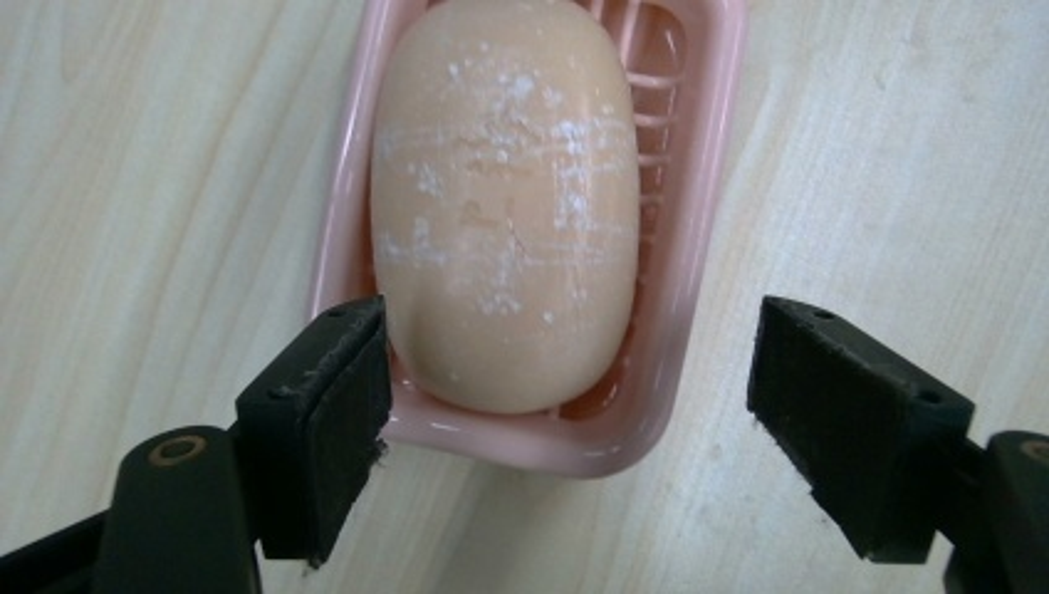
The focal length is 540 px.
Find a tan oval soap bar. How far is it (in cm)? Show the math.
Location: (503, 152)
Edge pixels: (372, 206), (637, 206)
Size in pixels = 637 - 372 = 265 px
Physical size ≈ 5.4 cm
Depth = focal length * physical size / size in pixels = 540 * 5.4 / 265 = 11.0 cm
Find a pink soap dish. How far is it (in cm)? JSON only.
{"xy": [587, 439], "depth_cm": 11.9}
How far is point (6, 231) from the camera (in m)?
0.159
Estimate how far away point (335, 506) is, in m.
0.073
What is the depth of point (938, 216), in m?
0.145
